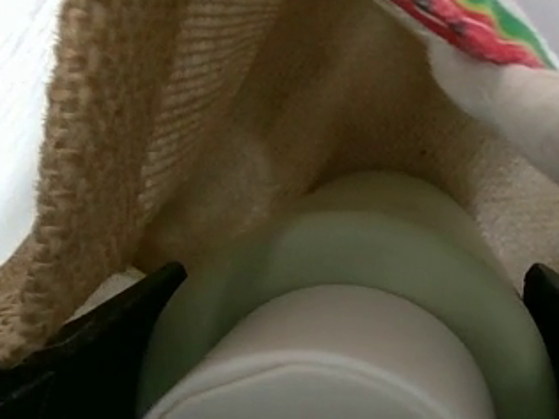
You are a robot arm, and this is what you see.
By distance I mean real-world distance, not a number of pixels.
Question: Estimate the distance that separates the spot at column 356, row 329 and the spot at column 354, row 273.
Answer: About 19 millimetres.

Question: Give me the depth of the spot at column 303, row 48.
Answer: Roughly 218 millimetres from the viewpoint.

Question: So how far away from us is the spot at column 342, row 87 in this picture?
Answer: Approximately 219 millimetres.

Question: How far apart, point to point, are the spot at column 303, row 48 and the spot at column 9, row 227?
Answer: roughly 115 millimetres

